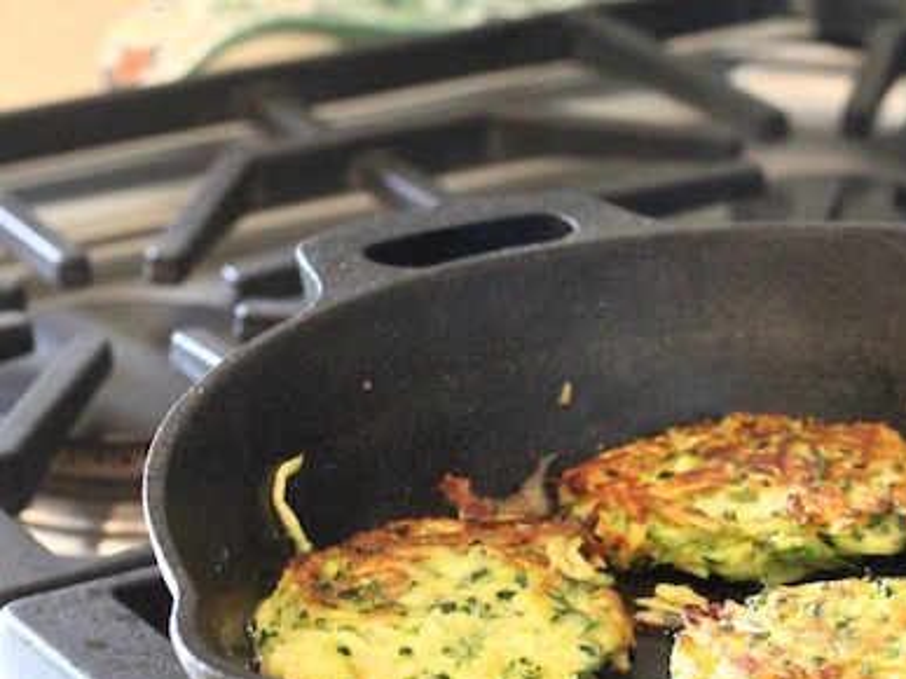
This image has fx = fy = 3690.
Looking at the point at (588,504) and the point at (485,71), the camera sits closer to the point at (588,504).
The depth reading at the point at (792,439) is 870 mm.
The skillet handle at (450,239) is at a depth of 881 mm.
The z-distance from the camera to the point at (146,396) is 910 mm.
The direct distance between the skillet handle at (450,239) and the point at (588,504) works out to 79 mm.
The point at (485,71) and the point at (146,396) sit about 248 mm from each other.
